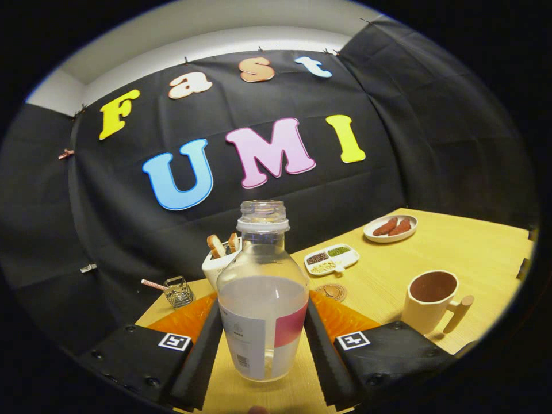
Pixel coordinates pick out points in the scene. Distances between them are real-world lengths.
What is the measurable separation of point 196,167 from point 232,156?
153 millimetres

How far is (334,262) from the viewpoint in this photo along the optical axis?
1.627 ft

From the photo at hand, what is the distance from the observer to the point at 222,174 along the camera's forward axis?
72.9 centimetres

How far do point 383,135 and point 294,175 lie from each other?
689mm

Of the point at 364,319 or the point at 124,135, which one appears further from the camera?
the point at 124,135

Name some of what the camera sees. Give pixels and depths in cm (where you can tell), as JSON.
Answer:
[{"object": "coaster", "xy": [332, 292], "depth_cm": 35.8}, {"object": "cup", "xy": [430, 302]}, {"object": "bottle", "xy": [262, 299], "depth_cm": 9.3}, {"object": "table", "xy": [445, 253]}]

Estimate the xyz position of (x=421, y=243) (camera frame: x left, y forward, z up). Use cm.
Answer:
(-42.6, 41.9, -11.5)

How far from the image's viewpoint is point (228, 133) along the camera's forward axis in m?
0.733

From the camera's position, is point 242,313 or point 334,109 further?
point 334,109

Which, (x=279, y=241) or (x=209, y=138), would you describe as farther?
(x=209, y=138)

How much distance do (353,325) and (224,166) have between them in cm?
74.7

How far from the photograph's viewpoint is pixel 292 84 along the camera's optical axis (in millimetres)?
808

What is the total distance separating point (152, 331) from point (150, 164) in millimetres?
819

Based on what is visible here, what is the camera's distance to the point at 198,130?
710 mm

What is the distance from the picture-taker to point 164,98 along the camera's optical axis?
2.200 feet

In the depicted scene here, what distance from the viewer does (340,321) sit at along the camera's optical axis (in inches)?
3.45

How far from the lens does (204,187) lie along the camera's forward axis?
71.3 centimetres

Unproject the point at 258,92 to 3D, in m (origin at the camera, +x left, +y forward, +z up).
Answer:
(0.078, 0.769, 0.655)
